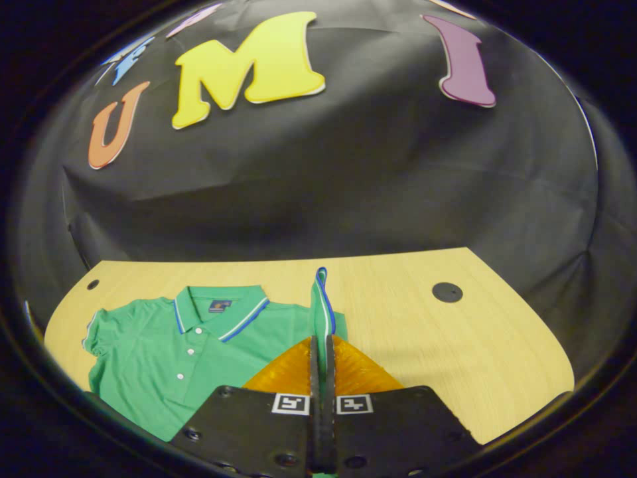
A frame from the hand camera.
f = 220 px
**Question:** How far into the scene is point column 153, row 283, counting from the camera? A rough figure will do.
**Answer:** 369 millimeters

**Question:** I'd like to know which is nearer the camera: point column 463, row 267 or point column 347, row 107.
**Answer:** Point column 347, row 107

**Question:** Could you work out the distance between point column 463, row 267 and point column 153, row 283? A rough figure will do.
**Answer:** 675 millimeters

**Question:** Say whether point column 443, row 330 is located less than 140 millimeters from the camera that shot this. Answer yes or no.
**Answer:** No

**Question:** how far between point column 443, row 330 and point column 254, row 226
A rough figure will do.
**Answer:** 405 millimeters

